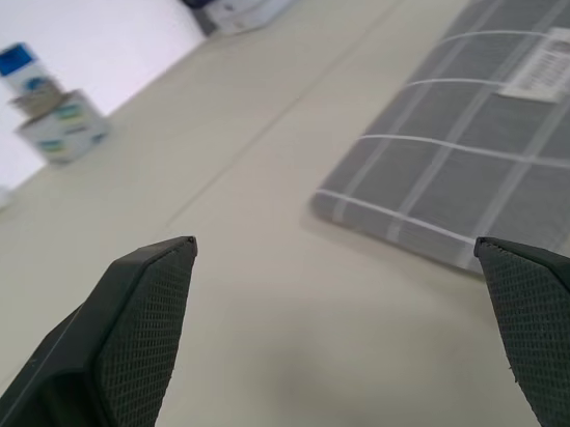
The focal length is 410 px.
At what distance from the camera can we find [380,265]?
7.36 inches

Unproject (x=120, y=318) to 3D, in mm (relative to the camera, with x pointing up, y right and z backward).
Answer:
(-16, -25, -64)

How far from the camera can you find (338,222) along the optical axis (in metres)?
0.217

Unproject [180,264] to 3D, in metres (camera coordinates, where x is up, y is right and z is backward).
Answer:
(-0.011, -0.023, -0.091)

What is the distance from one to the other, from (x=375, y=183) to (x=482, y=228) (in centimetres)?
6.1

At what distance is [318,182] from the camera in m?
0.252

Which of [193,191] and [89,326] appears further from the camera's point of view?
[193,191]

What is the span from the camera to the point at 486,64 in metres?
0.217

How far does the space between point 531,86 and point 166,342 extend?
0.205 meters

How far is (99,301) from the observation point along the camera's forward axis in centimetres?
6.8

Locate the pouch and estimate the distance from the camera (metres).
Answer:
(506,121), 0.192 metres

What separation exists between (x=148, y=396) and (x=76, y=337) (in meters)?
0.019

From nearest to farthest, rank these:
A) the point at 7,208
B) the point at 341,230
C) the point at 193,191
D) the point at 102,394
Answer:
the point at 102,394, the point at 341,230, the point at 193,191, the point at 7,208

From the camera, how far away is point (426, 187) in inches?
7.52

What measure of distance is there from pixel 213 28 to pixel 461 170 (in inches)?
23.71

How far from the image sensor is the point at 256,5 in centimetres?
57.7

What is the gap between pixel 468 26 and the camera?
0.251 metres

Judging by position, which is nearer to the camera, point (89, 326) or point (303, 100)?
point (89, 326)
